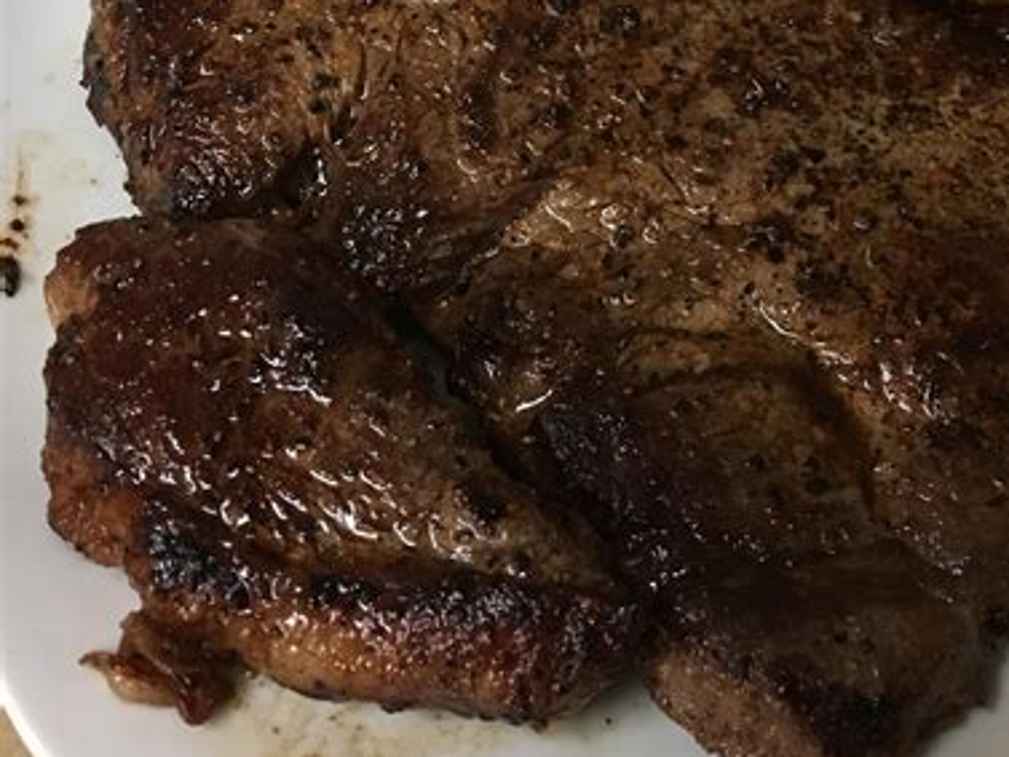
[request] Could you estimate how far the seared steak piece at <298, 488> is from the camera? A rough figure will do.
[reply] It's roughly 0.38 m from the lens.
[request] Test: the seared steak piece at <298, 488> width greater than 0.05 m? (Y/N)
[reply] Y
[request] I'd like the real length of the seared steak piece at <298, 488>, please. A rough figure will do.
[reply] Around 0.10 m, longest side.
